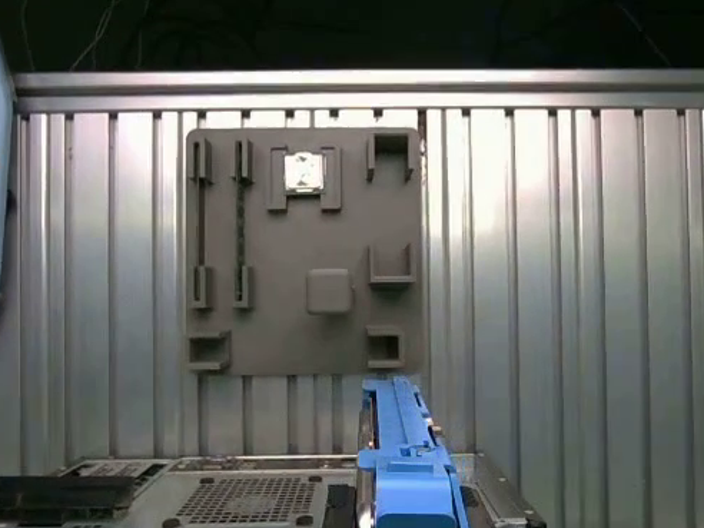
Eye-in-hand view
Q1. How far from the camera would you say the point at <248, 29> is?
a. 139.4 cm
b. 284.6 cm
c. 68.3 cm
d. 33.4 cm
A1. a.

Q2. Where along the depth axis is the point at <638, 2>, counting from the camera?
a. 138.1 cm
b. 265.4 cm
c. 510.0 cm
A2. a.

Q3. Depth of the point at <374, 105> from the viewer?
a. 52.0 cm
b. 26.5 cm
c. 102.1 cm
d. 200.6 cm
A3. a.

Q4. How far is the point at <298, 402> from where the picture was taken?
a. 176.7 cm
b. 50.1 cm
c. 116.1 cm
d. 76.2 cm
A4. b.

Q5. Check whether the distance from the camera to the point at <278, 348> exceeds 40 cm.
a. No
b. Yes
A5. b.

Q6. Tell me how far it is between the point at <464, 417> and the point at <298, 402>.
a. 14.9 cm
b. 30.3 cm
A6. a.

